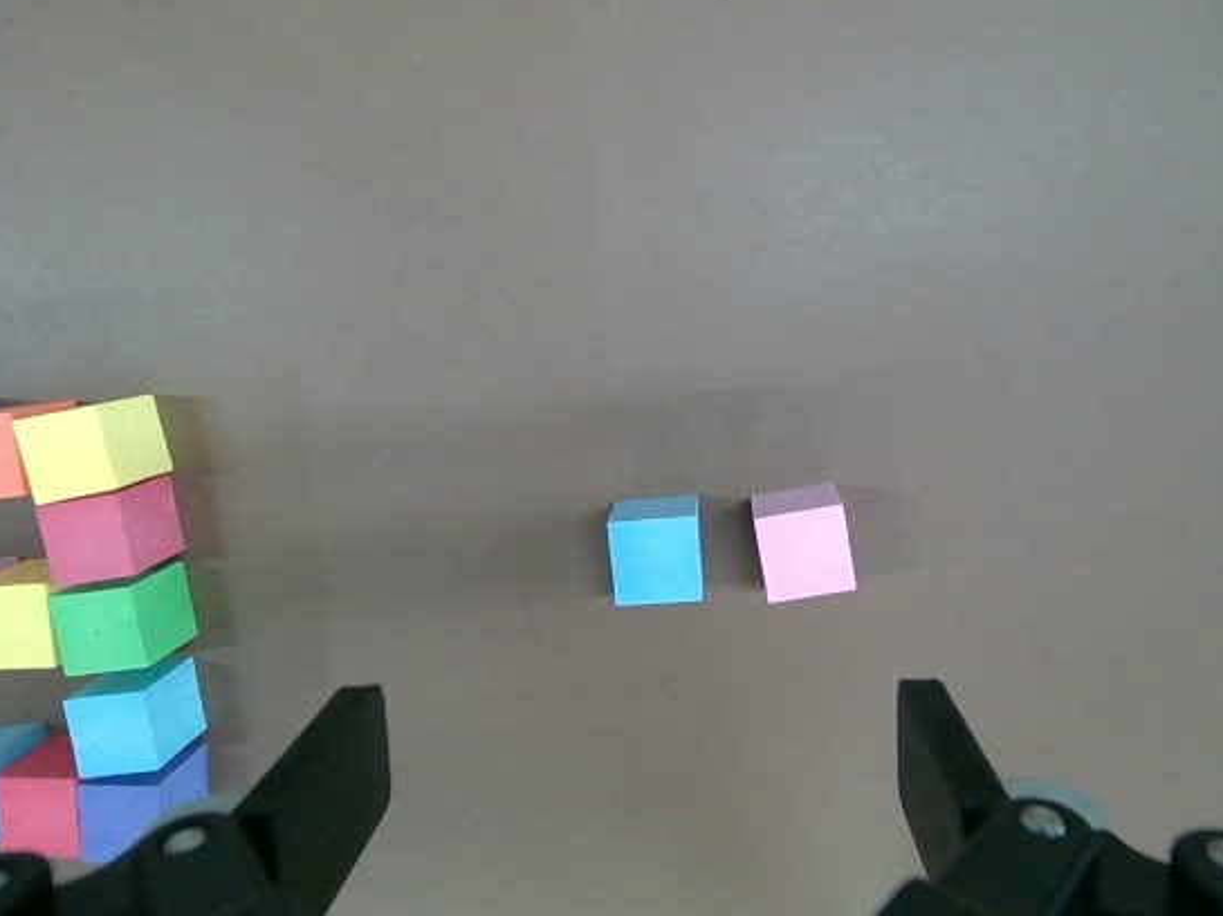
Prompt: If things can only be pushed rightward in the camera's view, which of the yellow block seen at 90,450 or the blue block seen at 654,533 should be pushed to widen the gap between them?
Response: the blue block

Prompt: In a photo editor, should I drag the blue block seen at 654,533 left or right to bring it horizontally closer to the green block seen at 115,625?
Response: left

Prompt: Where should a highlight box go to cover the green block seen at 115,625, right or left?
Response: left

